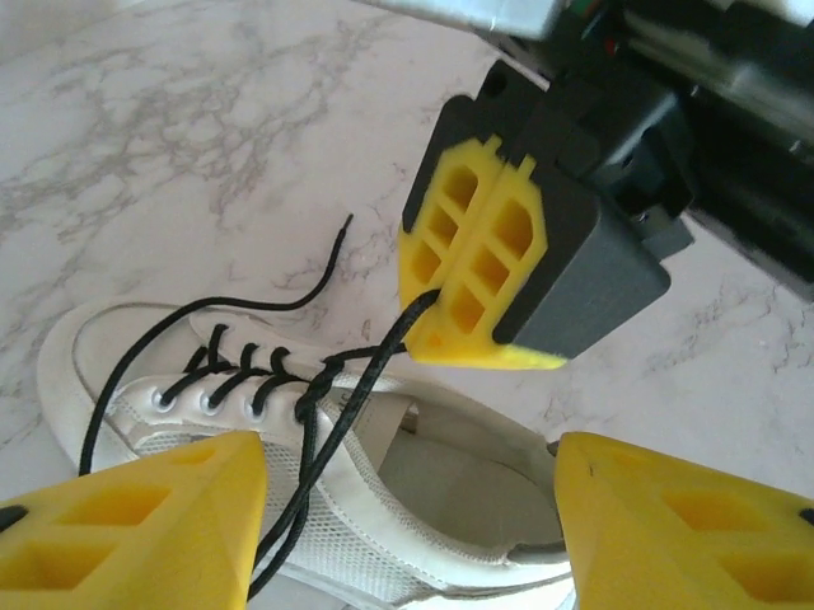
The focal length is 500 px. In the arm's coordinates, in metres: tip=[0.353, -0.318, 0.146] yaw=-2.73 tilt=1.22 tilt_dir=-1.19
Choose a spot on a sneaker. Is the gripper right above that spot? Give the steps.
Sneaker: at (425, 511)
Spot straight below the gripper: (387, 555)
Gap right in the image ≈ 0.012 m
Gap up in the image ≈ 0.013 m
Image right, in the arm's axes = (cos(yaw), sin(yaw)) = (cos(-2.73), sin(-2.73)) = (-0.916, -0.400)
Image up, in the arm's axes = (-sin(yaw), cos(yaw)) = (0.400, -0.916)
Move = gap right × image right + gap up × image up = 0.012 × (-0.916, -0.400) + 0.013 × (0.400, -0.916) = (-0.006, -0.017) m
Target = tip + move = (0.353, -0.318) + (-0.006, -0.017) = (0.347, -0.335) m
Length of the move = √((-0.006)² + (-0.017)²) = 0.018 m
Lined up (within 0.02 m)? 0.018 < 0.02, so yes
